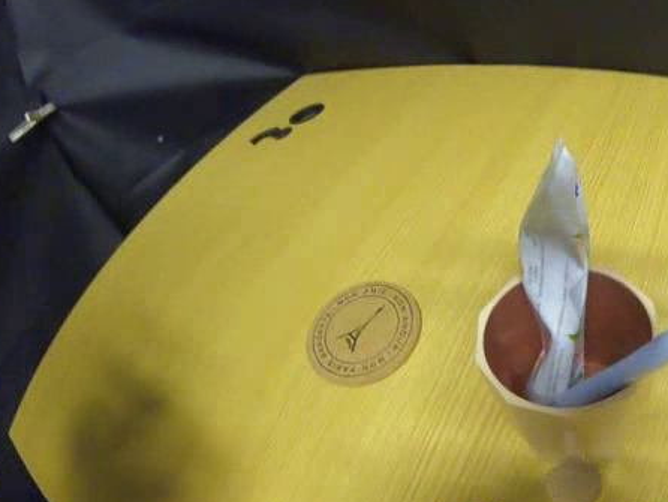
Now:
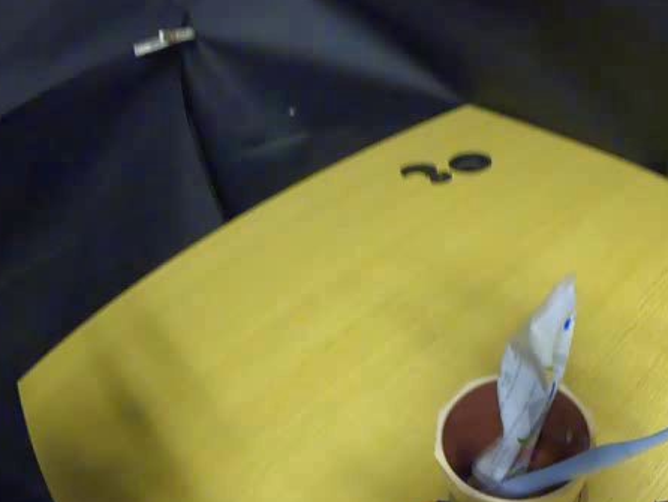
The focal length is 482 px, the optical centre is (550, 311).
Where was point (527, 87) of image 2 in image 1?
[331, 39]
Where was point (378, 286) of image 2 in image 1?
[244, 224]
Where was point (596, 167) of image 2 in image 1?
[410, 80]
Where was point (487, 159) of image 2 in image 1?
[320, 106]
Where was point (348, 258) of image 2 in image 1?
[220, 215]
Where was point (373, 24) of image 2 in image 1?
[199, 41]
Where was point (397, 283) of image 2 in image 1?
[258, 216]
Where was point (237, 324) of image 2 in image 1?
[148, 294]
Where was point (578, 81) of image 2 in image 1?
[363, 17]
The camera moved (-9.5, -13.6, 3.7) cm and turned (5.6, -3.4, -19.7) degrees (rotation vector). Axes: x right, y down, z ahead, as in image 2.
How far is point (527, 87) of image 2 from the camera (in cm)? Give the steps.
In image 1: (331, 39)
Lens distortion: too large to triangulate
Estimated depth ~ 55.1 cm
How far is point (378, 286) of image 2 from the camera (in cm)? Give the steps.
In image 1: (244, 224)
Lens distortion: too large to triangulate
Estimated depth ~ 42.8 cm
